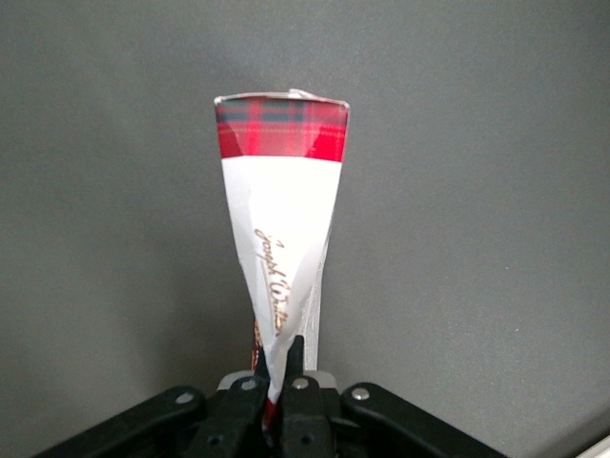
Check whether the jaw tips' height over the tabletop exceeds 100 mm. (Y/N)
N

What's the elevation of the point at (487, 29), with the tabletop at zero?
The point at (487, 29) is 0 mm above the tabletop.

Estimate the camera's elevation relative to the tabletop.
The lens's height over the tabletop is 220 mm.

